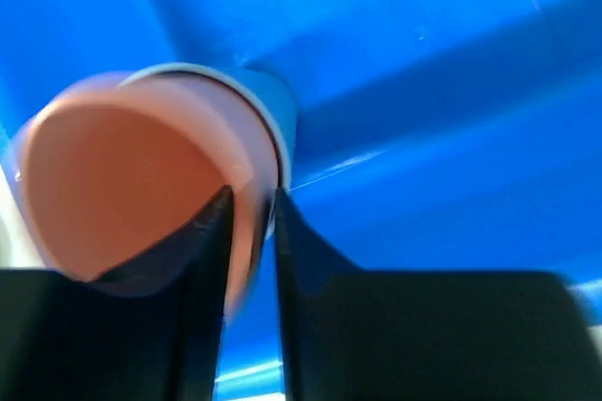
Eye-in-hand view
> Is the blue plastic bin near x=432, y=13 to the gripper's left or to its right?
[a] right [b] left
a
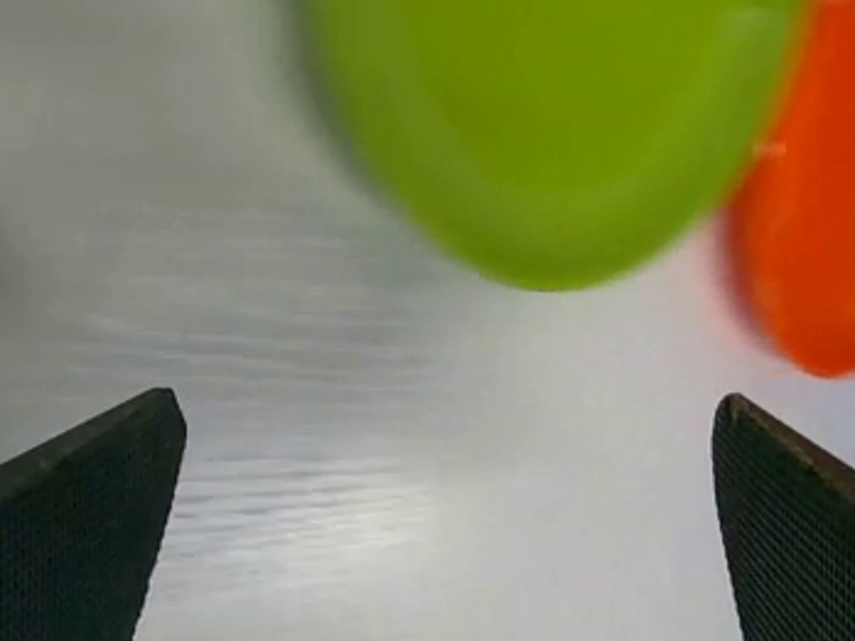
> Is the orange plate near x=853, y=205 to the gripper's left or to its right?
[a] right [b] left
a
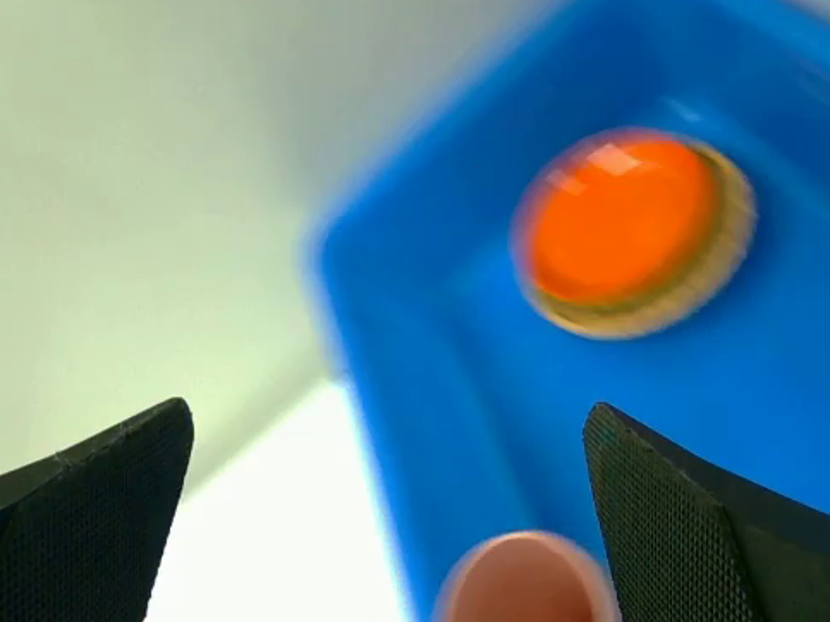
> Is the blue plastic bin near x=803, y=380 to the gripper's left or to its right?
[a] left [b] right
b
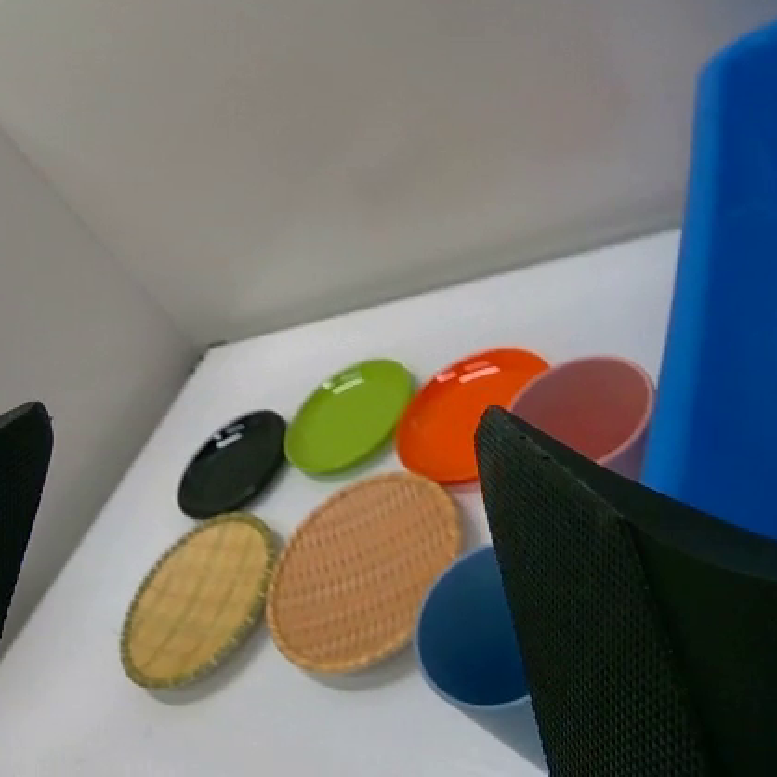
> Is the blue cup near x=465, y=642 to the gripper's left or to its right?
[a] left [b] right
b
